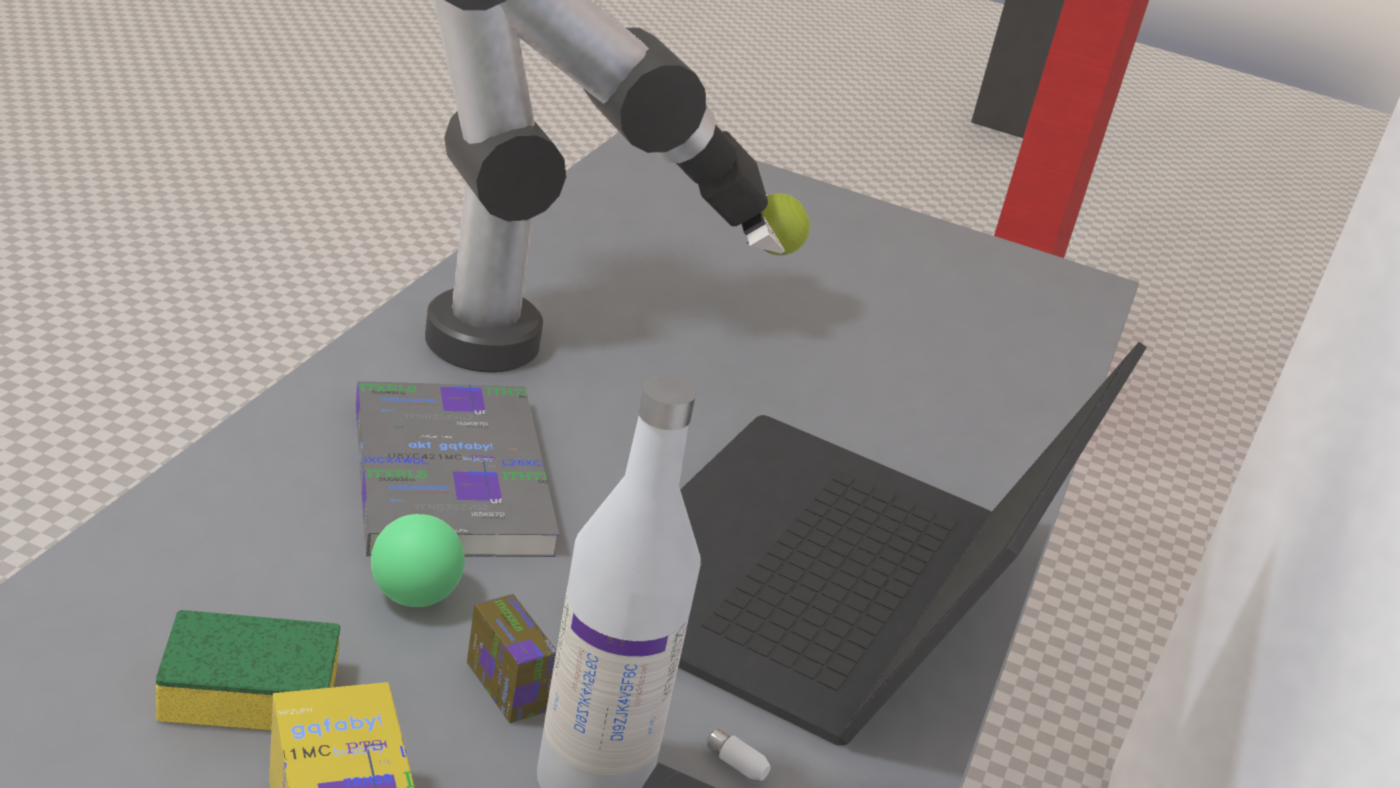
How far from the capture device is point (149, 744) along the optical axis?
99.4cm

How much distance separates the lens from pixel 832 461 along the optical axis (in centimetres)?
138.9

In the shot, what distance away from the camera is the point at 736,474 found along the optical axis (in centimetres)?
134.6

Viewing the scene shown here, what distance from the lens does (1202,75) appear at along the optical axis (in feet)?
16.47

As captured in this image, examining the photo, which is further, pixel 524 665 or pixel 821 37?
pixel 821 37

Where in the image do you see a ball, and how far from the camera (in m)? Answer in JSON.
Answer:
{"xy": [417, 560], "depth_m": 1.108}

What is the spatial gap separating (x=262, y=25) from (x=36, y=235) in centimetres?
125.5

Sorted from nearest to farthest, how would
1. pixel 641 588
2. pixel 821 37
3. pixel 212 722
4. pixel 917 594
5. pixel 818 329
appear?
pixel 641 588, pixel 212 722, pixel 917 594, pixel 818 329, pixel 821 37

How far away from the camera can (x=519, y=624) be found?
1.07 meters

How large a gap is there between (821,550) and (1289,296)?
2.73 m

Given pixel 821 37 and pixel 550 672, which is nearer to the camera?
pixel 550 672

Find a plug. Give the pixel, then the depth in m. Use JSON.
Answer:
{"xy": [739, 755], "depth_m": 1.056}

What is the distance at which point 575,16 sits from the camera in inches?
50.98

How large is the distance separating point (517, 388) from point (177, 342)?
148.8 cm

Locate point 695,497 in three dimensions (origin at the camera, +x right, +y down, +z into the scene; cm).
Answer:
(-0.4, 8.5, 130.6)

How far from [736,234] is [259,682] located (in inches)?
35.85

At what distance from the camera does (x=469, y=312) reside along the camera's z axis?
1.43 metres

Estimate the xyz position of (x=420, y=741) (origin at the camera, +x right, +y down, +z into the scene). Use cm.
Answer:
(-18.3, 22.8, 103.7)

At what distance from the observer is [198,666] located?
100.7 cm
